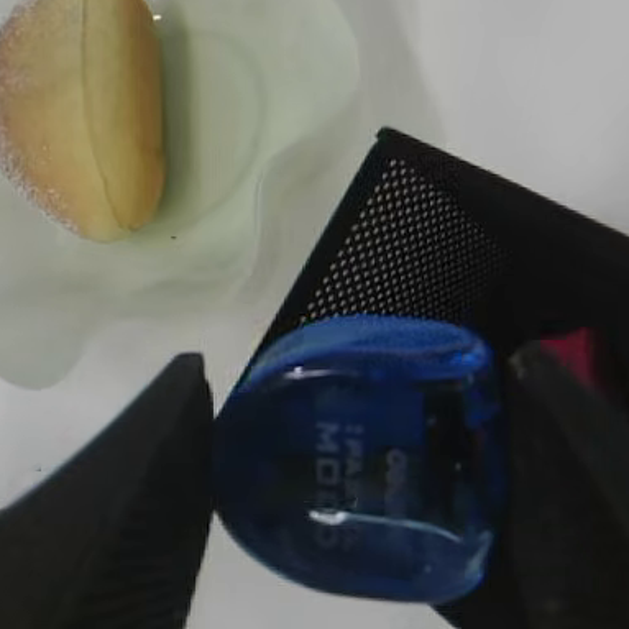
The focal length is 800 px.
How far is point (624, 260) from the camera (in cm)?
14.5
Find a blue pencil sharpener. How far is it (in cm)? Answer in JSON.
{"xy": [360, 455], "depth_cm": 10.7}
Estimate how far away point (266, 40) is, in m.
0.337
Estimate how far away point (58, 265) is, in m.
0.339
